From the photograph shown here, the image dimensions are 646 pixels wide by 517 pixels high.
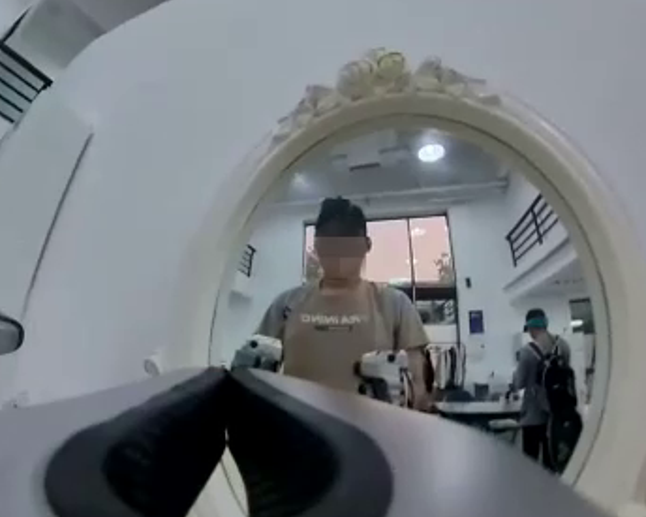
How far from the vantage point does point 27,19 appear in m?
1.62

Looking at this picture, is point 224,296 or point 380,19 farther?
point 380,19

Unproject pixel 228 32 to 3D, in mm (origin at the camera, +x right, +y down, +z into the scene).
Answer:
(-243, -684, 675)

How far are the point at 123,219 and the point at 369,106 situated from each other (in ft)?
1.81

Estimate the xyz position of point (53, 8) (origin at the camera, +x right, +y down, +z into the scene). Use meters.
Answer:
(-3.572, -3.661, 1.921)

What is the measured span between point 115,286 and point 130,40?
1.60 metres

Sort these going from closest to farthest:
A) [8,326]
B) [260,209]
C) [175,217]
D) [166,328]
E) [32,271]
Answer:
[8,326]
[166,328]
[260,209]
[175,217]
[32,271]

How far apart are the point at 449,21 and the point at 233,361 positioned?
0.68 metres

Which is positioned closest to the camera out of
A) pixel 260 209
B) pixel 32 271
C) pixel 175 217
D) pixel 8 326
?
pixel 8 326

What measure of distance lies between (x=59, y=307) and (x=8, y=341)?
570 millimetres

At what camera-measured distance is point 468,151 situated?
0.38m

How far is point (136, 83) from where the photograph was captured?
2.552ft

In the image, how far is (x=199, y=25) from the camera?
2.574 feet

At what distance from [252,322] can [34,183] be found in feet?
2.99

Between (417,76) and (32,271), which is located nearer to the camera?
(417,76)

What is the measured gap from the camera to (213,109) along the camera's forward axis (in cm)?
54.8

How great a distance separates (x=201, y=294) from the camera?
14.14 inches

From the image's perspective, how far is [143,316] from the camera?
41.9 cm

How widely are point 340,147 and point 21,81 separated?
4.05m

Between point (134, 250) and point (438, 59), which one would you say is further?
point (134, 250)

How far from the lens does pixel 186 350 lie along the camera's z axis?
0.33m

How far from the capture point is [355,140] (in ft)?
1.38

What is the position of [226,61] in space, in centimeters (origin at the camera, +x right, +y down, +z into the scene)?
(-22.2, -51.5, 60.8)
